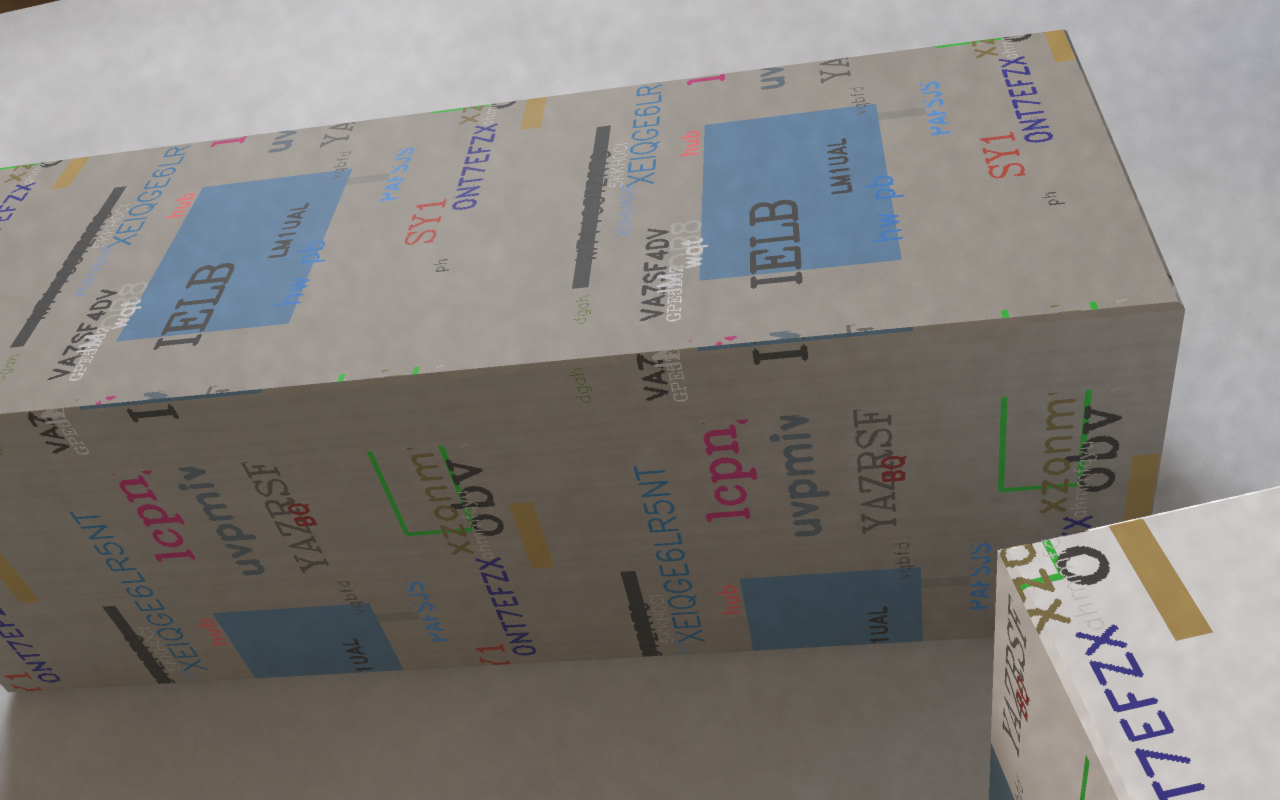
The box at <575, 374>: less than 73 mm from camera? no
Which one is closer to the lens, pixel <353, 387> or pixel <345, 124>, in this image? pixel <353, 387>
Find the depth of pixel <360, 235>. 209 mm
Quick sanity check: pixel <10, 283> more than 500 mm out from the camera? no
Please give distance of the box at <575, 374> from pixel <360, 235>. 56 mm
